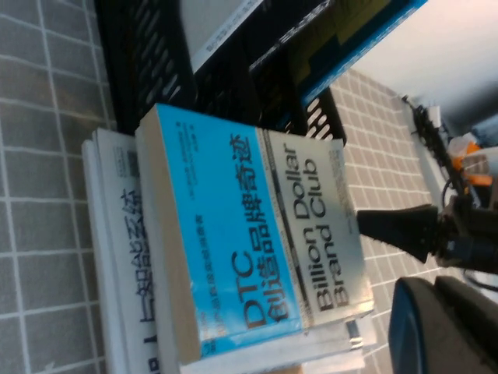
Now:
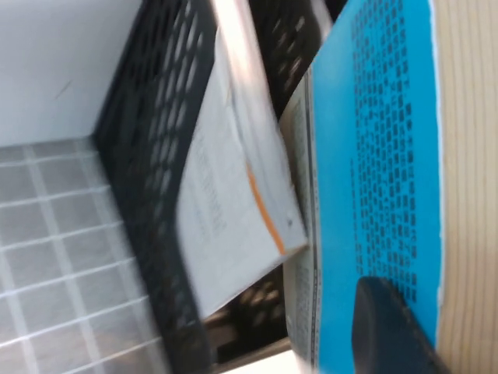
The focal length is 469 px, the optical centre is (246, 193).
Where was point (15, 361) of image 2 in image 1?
out of view
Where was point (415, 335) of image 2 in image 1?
on the gripper
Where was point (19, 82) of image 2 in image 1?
out of view
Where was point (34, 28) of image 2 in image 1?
out of view
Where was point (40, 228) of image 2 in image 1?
out of view
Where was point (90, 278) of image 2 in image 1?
[62, 42]
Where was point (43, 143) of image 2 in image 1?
out of view
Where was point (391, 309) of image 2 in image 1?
on the gripper
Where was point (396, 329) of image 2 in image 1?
on the gripper
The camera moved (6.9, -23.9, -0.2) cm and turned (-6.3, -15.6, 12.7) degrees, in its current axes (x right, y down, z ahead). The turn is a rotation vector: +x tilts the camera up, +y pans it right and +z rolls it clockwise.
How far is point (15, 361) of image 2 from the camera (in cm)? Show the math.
Match in image 1: out of view, so can't triangulate
Depth by eye ≈ 39.3 cm
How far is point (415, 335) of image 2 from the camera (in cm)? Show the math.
Match in image 1: it moves with the camera, so can't triangulate
Depth by eye ≈ 8.3 cm
